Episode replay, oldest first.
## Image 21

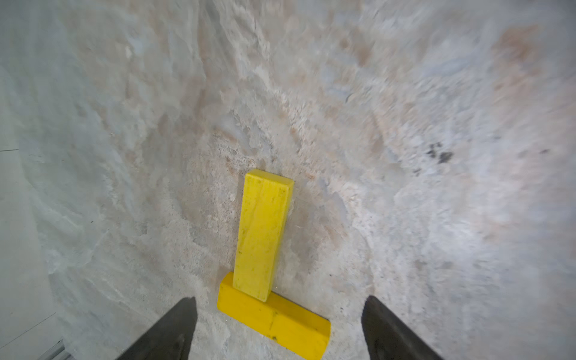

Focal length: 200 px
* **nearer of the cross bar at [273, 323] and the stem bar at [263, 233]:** stem bar
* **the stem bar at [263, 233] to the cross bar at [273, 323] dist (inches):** 3
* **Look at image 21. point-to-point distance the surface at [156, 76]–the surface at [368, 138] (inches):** 5
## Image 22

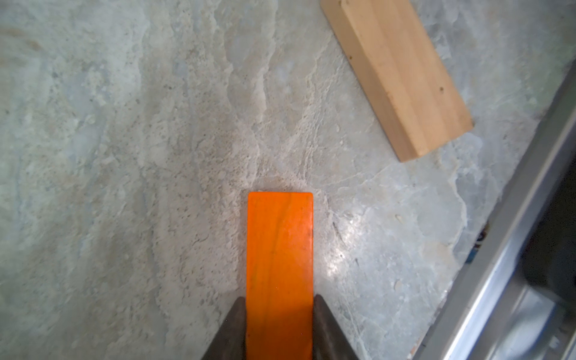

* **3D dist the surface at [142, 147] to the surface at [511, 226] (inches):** 7
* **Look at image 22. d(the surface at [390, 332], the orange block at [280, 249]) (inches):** 3
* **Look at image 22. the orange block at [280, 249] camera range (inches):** 3
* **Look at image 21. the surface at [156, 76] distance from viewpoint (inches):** 5
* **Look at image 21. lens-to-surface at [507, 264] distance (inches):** 4
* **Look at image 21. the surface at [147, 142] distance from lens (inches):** 6
